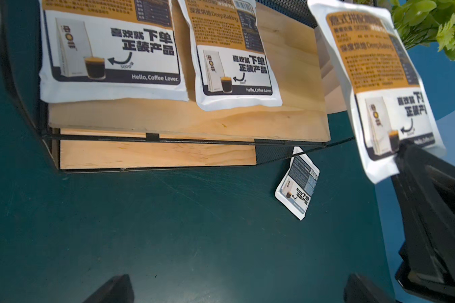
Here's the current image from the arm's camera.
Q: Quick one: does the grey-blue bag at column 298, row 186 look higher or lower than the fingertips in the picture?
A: higher
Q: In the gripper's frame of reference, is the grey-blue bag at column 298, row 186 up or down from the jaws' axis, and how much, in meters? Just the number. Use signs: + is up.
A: -0.190
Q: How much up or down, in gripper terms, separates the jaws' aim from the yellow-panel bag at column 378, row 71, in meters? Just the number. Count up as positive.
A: +0.061
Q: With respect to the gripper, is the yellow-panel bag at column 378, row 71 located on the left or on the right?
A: right
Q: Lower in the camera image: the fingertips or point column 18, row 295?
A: point column 18, row 295
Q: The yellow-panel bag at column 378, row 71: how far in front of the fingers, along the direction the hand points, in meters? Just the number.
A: 0.092
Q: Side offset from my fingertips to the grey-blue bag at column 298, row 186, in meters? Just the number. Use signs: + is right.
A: +0.120
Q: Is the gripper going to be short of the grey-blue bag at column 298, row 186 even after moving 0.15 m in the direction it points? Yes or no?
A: yes
